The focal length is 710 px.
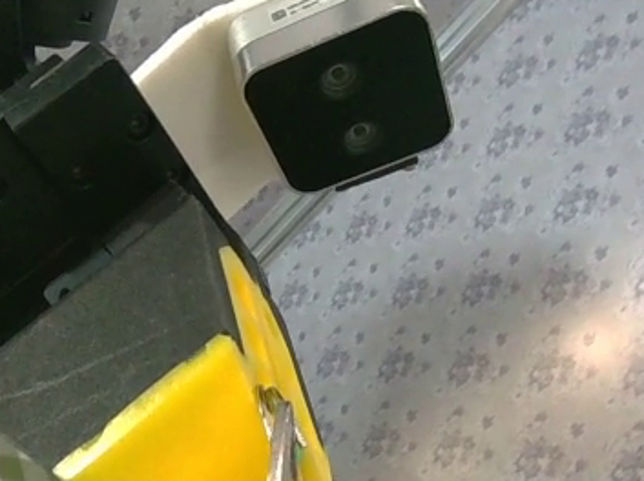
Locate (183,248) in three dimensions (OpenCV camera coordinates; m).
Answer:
(-0.025, 0.001, 0.127)

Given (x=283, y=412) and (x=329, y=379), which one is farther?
(x=329, y=379)

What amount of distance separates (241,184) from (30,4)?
0.074 metres

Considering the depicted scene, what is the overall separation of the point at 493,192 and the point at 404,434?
28.9 cm

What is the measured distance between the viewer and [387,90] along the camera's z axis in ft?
0.518

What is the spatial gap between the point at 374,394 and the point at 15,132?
0.744 m

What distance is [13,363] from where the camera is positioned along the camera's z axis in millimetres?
123

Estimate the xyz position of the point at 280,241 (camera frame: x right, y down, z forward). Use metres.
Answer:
(-0.059, 0.001, 0.976)

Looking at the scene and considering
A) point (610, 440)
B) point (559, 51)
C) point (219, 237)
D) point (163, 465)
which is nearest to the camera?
point (163, 465)

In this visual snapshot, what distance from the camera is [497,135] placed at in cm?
84.7

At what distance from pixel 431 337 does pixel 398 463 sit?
0.470 feet

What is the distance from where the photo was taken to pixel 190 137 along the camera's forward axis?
17.0 cm

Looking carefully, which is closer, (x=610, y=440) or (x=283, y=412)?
(x=283, y=412)

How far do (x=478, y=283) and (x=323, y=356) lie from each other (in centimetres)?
21.3

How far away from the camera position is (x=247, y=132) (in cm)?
17.6

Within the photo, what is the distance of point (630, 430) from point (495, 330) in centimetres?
16.1

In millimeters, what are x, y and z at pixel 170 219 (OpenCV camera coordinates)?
(-29, -4, 132)

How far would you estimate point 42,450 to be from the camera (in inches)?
4.28

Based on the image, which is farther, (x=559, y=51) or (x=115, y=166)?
(x=559, y=51)

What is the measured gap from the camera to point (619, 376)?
2.277 feet

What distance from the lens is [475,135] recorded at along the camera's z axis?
0.862 metres

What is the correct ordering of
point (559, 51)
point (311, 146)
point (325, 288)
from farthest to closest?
point (325, 288)
point (559, 51)
point (311, 146)

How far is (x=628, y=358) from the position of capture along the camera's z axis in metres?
0.695
